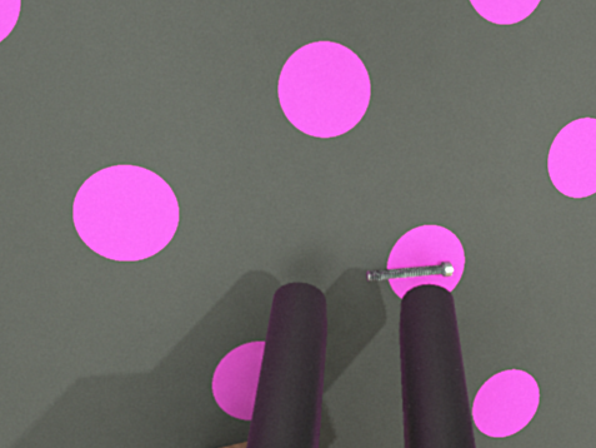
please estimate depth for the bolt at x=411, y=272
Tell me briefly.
About 17.0 cm from the camera.

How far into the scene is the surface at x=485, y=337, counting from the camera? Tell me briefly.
About 18.4 cm from the camera.

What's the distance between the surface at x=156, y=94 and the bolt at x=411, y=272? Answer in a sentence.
It's about 8.2 cm.

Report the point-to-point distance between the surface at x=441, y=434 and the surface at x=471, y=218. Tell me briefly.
Straight line: 7.9 cm.

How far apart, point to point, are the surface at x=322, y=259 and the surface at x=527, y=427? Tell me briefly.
Roughly 9.5 cm.

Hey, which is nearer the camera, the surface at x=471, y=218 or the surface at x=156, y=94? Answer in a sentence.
The surface at x=156, y=94 is closer.

